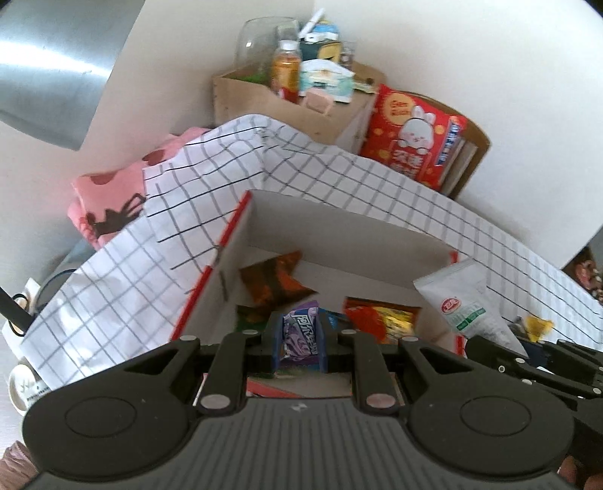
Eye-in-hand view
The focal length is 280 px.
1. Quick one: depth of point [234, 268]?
35.1 cm
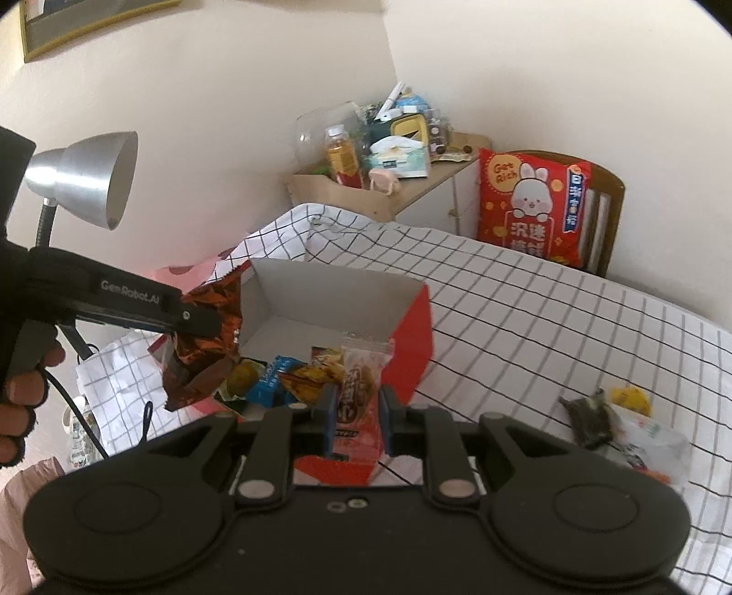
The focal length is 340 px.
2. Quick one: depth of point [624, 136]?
66.4 cm
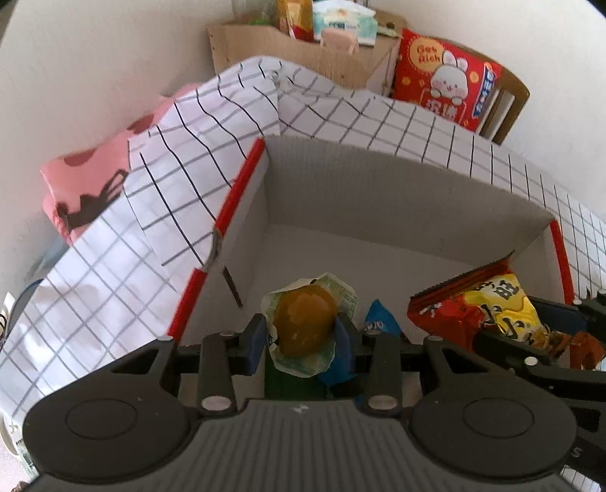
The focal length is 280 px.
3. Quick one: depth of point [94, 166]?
32.9 cm
